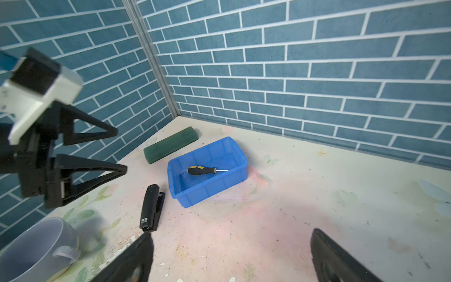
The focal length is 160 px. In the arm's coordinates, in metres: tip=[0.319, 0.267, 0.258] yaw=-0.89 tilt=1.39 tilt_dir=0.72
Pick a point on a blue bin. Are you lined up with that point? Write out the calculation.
Blue bin: at (221, 155)
Where the gripper would land if lowered straight down: below the picture
Offset right in the picture ~ -0.058 m
Offset up in the picture ~ 0.339 m
Picture right, in the arm's axes = (cos(yaw), sin(yaw)) = (cos(-0.89), sin(-0.89)) = (0.629, -0.777)
Picture up, in the arm's axes = (-sin(yaw), cos(yaw)) = (0.777, 0.629)
Move = offset right * picture right + offset up * picture up = -0.058 * (0.629, -0.777) + 0.339 * (0.777, 0.629) = (0.227, 0.258) m
Target = tip + move = (0.319, 0.267) + (0.227, 0.258) = (0.546, 0.525) m
Length of the move = sqrt(0.227**2 + 0.258**2) = 0.344 m
Lined up (within 0.02 m)? 0.344 >= 0.02, so no
